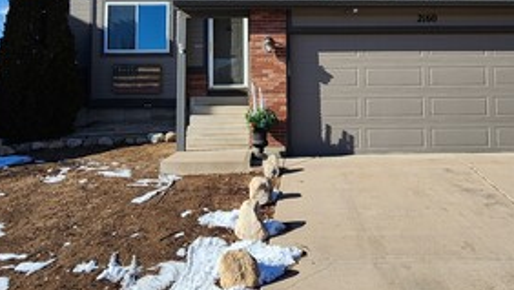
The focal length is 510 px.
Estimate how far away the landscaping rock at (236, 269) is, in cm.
375.1
